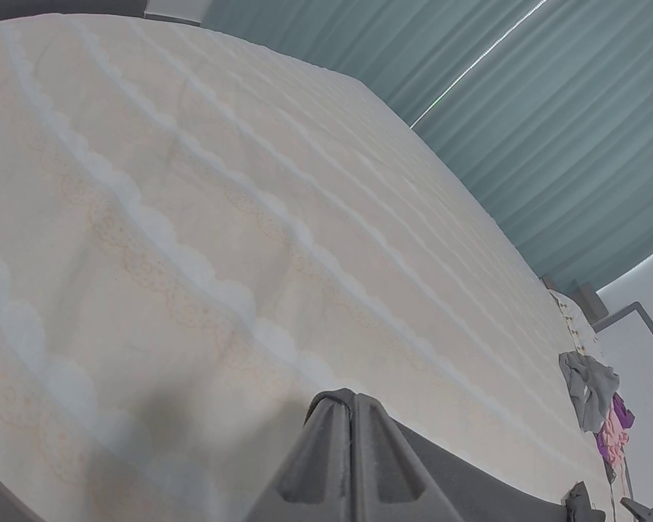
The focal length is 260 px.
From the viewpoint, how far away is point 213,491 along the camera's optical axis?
3.07 inches

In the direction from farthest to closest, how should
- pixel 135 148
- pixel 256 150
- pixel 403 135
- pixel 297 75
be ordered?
pixel 403 135 > pixel 297 75 > pixel 256 150 > pixel 135 148

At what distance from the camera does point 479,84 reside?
1.122m

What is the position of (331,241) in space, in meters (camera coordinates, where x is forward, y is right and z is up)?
(0.215, 0.004, 0.016)

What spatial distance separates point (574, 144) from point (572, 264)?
0.828 meters

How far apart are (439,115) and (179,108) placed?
1495mm

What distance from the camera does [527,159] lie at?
3.918 ft

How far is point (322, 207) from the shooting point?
236 millimetres

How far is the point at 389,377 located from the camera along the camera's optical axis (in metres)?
0.168

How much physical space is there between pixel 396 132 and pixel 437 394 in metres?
0.802

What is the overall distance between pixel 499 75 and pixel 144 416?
5.667 ft

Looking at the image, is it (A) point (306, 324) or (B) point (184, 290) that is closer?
(B) point (184, 290)

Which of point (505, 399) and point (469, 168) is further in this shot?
point (469, 168)

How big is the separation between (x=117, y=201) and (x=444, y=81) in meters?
1.616

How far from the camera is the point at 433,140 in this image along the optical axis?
4.491 ft

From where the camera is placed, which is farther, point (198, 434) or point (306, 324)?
point (306, 324)

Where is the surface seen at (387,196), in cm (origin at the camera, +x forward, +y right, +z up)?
(34.9, 8.1, 8.8)

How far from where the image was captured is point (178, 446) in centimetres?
8.2

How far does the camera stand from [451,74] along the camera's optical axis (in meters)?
1.160

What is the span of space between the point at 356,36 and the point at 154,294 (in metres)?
1.759

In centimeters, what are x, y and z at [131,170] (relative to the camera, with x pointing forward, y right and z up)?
(13.4, -11.7, 5.4)

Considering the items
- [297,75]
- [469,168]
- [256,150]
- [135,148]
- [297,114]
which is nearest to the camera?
[135,148]

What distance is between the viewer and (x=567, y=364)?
50.3 cm
